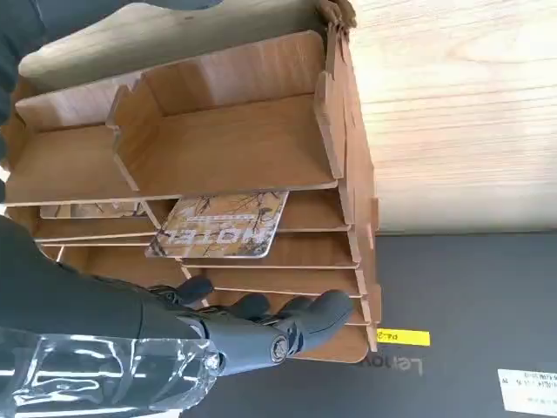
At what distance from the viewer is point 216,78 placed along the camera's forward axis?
19.0 centimetres

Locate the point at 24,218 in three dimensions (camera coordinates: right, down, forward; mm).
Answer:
(-166, 6, 236)

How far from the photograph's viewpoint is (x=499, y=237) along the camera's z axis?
0.38 metres

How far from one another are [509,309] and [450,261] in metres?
0.06

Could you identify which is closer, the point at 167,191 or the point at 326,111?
the point at 326,111

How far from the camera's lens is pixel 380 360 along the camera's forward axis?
33.2cm

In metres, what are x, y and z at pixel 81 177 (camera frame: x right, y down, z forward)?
(-0.112, -0.018, 0.207)

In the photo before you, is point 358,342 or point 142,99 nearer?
point 142,99

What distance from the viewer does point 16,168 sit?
228 mm

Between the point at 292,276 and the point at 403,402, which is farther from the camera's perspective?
the point at 403,402

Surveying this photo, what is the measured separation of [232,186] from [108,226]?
0.10 meters

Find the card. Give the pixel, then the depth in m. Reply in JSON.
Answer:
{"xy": [220, 225], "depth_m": 0.159}

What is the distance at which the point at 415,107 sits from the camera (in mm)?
234

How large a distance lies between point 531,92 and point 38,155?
0.963ft

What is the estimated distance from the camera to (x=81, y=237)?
228 millimetres

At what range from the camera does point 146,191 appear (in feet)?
0.62

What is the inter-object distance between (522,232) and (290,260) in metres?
0.29

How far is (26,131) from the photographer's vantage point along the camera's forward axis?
238 millimetres
